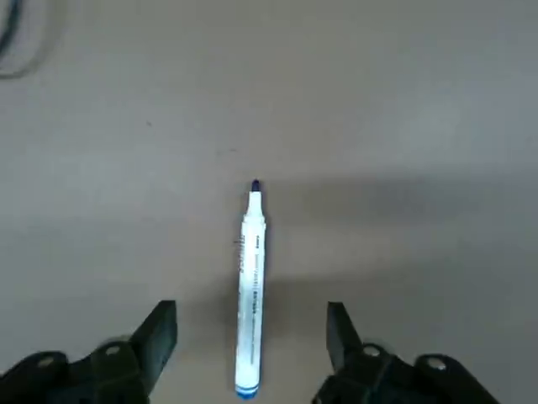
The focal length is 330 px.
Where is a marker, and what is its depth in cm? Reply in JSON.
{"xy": [253, 229], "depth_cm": 19.8}
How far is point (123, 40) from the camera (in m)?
0.200
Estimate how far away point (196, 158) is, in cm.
20.4
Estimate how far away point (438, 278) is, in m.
0.208
